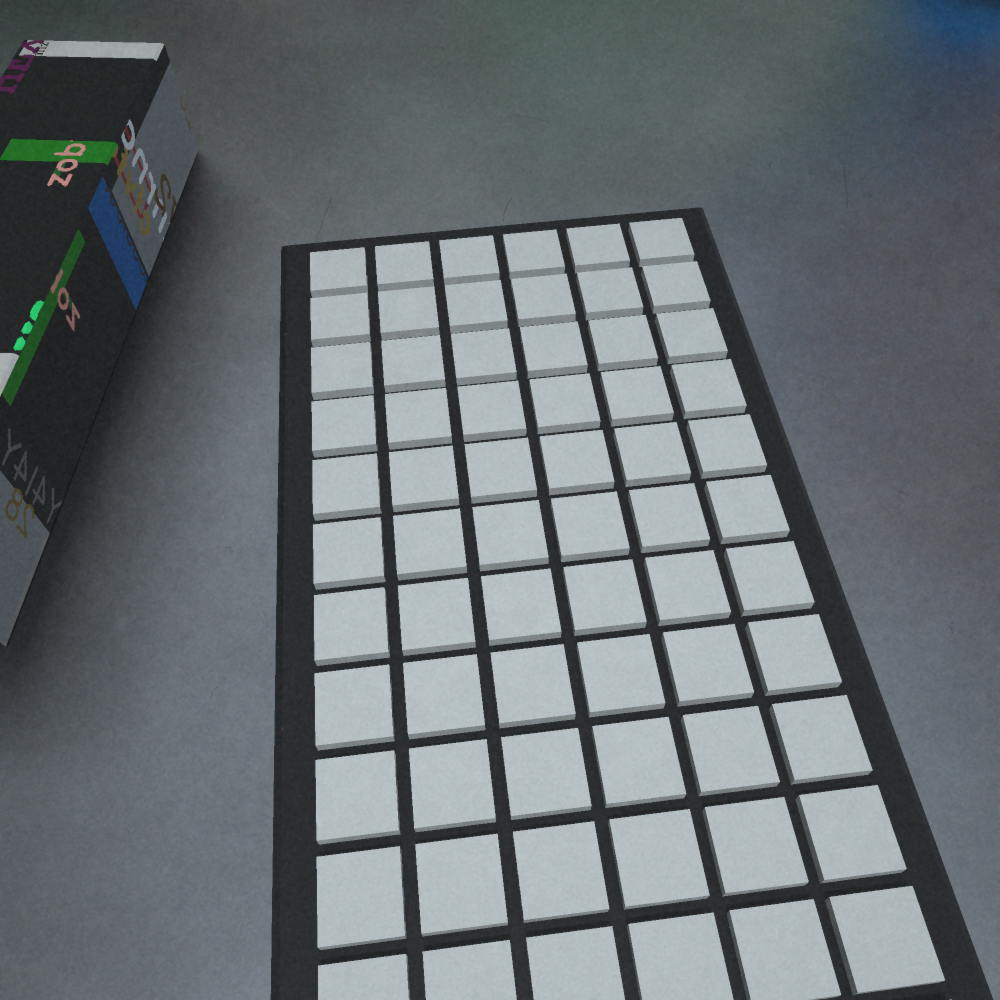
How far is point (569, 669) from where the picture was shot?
0.203 metres

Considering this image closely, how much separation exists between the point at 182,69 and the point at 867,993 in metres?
0.367

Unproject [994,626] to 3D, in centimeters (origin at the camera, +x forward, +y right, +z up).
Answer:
(22.3, 11.8, -3.0)

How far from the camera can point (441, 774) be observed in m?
0.188

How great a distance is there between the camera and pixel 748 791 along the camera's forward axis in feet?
0.617

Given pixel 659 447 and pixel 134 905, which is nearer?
pixel 134 905

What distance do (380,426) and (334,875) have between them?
0.363 ft

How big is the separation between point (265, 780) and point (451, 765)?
0.045 meters

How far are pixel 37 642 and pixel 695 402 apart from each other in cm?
17.3

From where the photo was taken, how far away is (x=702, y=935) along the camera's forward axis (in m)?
0.171

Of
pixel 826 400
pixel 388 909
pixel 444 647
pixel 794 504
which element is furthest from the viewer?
pixel 826 400

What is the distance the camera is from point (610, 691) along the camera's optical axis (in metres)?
0.197

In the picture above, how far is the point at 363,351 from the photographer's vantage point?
0.252 metres

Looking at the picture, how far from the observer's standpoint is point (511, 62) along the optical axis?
35.6 centimetres

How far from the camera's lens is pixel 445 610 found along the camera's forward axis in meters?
0.208

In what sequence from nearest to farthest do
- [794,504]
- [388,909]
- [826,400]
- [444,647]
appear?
[388,909] → [444,647] → [794,504] → [826,400]

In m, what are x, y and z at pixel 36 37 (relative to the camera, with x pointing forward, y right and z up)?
(0.370, -0.184, 0.183)

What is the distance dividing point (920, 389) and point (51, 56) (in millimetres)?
281

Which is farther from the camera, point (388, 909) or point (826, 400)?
point (826, 400)

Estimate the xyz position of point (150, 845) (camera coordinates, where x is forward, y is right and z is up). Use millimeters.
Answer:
(198, -74, -73)

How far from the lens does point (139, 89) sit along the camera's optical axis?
0.923 ft

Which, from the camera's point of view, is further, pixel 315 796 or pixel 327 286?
pixel 327 286

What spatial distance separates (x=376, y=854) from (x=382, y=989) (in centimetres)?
2.3
